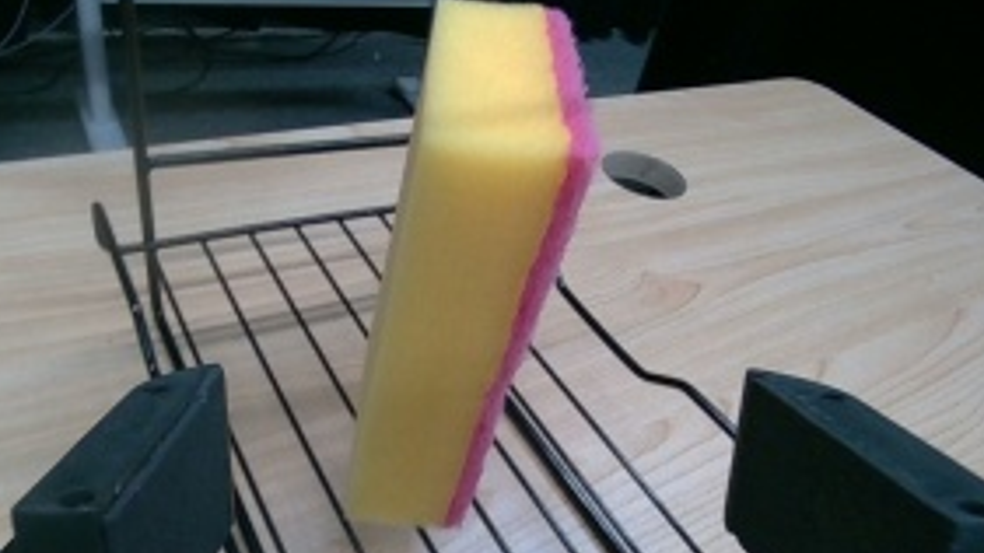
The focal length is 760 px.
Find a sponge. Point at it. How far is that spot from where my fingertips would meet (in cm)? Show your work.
Where the fingertips would meet: at (471, 425), depth: about 11.4 cm
Sponge: at (502, 155), depth: about 12.5 cm
Forward = object depth - fingertip depth = 12.5 - 11.4 = 1.1 cm
Right of the fingertips: about 0.6 cm
Down from the fingertips: about -4.4 cm
Straight-line distance = sqrt(forward^2 + right^2 + down^2) = sqrt(1.1^2 + 0.6^2 + (-4.4)^2) = 4.6 cm
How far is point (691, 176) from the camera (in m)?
0.435
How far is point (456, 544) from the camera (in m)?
0.237
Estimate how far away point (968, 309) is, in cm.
38.4
